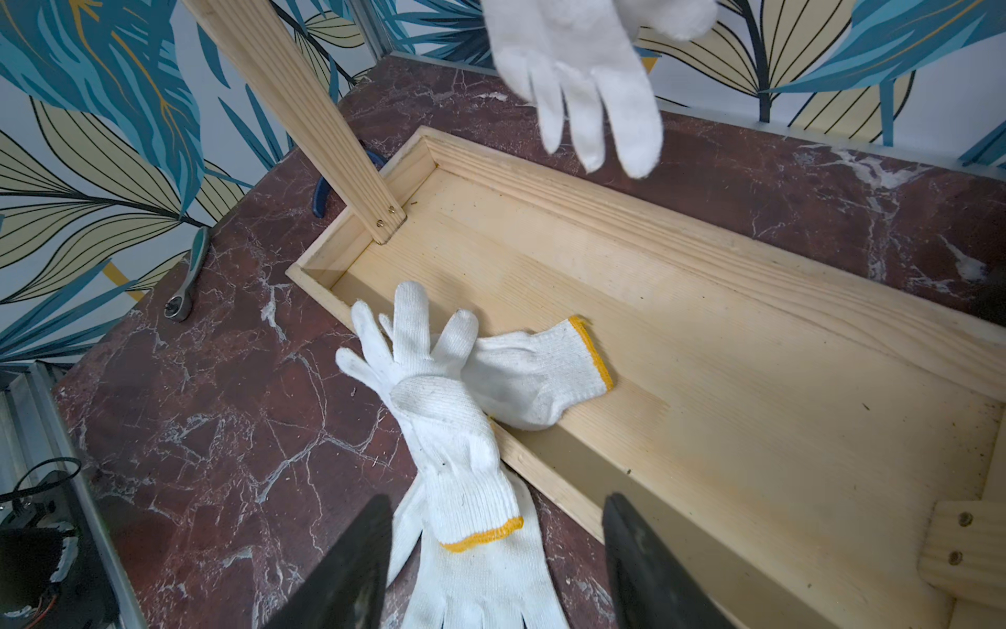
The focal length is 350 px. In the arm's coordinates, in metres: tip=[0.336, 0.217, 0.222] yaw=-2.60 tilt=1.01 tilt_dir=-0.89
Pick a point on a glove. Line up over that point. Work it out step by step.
Glove: pixel (473, 512)
Where the gripper would land: (551, 527)
Offset right in the picture ≈ -0.057 m
Offset up in the picture ≈ 0.008 m
Picture right, in the arm's axes = (cos(yaw), sin(yaw)) = (cos(-2.60), sin(-2.60)) = (-0.857, -0.516)
Picture up, in the arm's axes = (-sin(yaw), cos(yaw)) = (0.516, -0.857)
Move = offset right * picture right + offset up * picture up = -0.057 * (-0.857, -0.516) + 0.008 * (0.516, -0.857) = (0.053, 0.023) m
Target = tip + move = (0.336, 0.217) + (0.053, 0.023) = (0.389, 0.240) m
Length of the move = sqrt(0.053^2 + 0.023^2) = 0.058 m
Lined up to begin with (within 0.02 m)? 0.058 >= 0.02, so no
